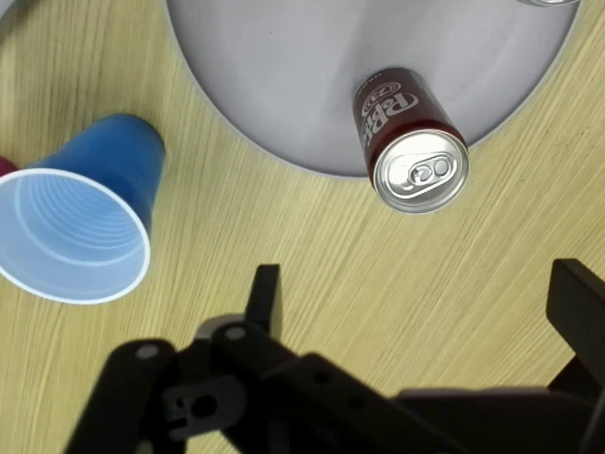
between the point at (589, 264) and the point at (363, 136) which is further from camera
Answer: the point at (589, 264)
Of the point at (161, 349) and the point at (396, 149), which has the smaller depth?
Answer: the point at (161, 349)
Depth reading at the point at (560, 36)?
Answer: 32.5 cm
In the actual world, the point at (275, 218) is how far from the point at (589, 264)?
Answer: 29.0 cm
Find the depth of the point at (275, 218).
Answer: 41.5 cm
